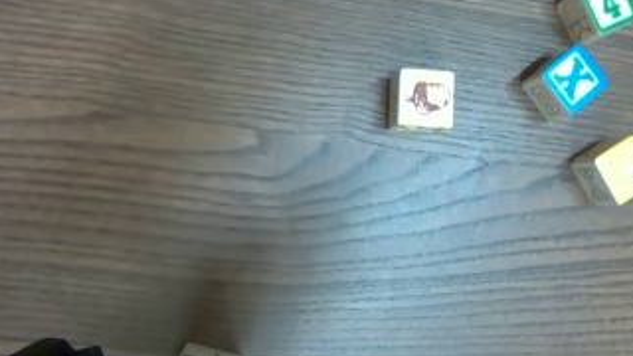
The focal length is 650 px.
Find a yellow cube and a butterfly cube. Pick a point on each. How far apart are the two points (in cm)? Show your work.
Yellow cube: pixel (616, 173), depth ≈ 36.1 cm
Butterfly cube: pixel (566, 82), depth ≈ 36.0 cm
Gap in the image plane ≈ 5.8 cm
Depth gap = 36.1 − 36.0 = 0.1 cm
Distance = √(gap in the image plane² + depth gap²) = √(5.8² + 0.1²) = 5.8 cm
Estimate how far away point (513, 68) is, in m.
0.387
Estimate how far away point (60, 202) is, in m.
0.331
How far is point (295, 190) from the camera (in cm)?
35.6
